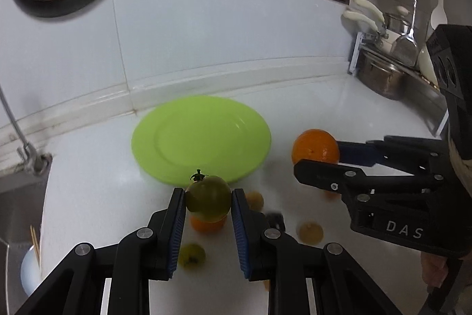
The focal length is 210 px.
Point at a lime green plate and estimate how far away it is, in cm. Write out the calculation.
Position in the image: (220, 136)
Edge pixels: (131, 146), (270, 133)
Size in the image = sqrt((270 - 131)^2 + (146 - 133)^2) = 140 px
Real size ≈ 21.6 cm
Depth = focal length * real size / size in the image = 210 * 21.6 / 140 = 32.4 cm
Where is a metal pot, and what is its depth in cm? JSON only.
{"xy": [381, 73], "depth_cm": 46.1}
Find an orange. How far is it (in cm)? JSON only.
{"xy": [315, 144], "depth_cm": 14.0}
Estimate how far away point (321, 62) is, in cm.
53.8
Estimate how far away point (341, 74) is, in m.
0.595
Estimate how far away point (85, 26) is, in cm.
28.5
